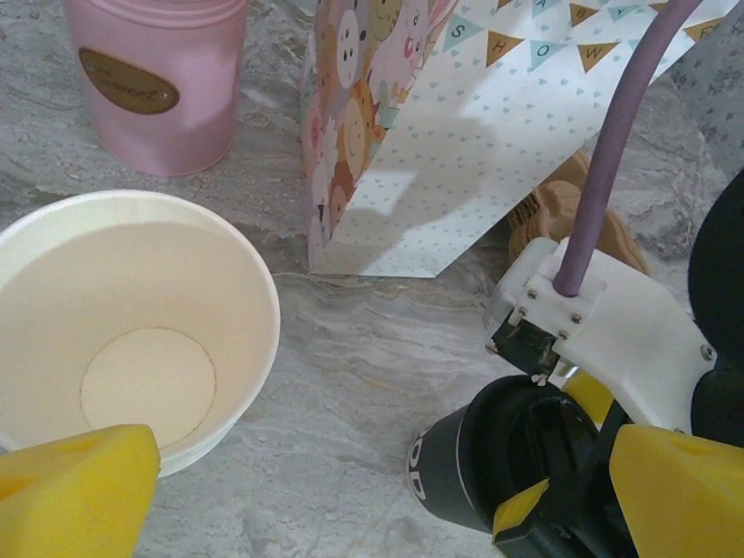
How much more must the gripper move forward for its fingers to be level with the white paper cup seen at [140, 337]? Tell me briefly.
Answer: Around 4.9 in to go.
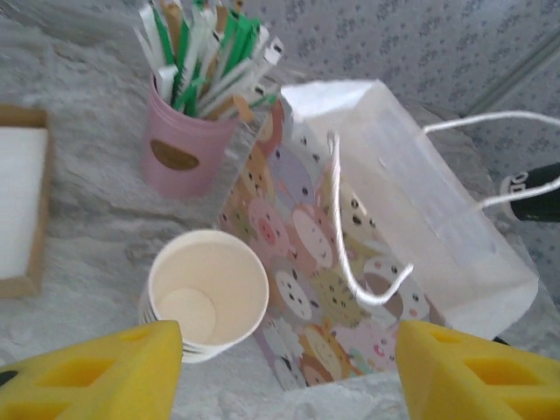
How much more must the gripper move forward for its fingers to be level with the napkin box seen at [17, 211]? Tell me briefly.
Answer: Around 9.3 in to go.
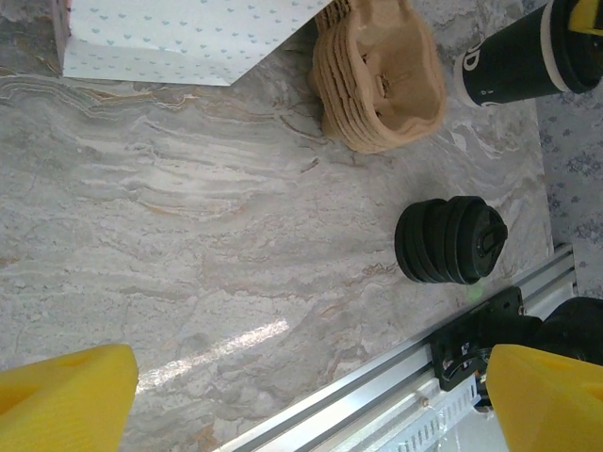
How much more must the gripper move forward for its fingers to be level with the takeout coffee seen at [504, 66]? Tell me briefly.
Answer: Around 12.1 in to go.
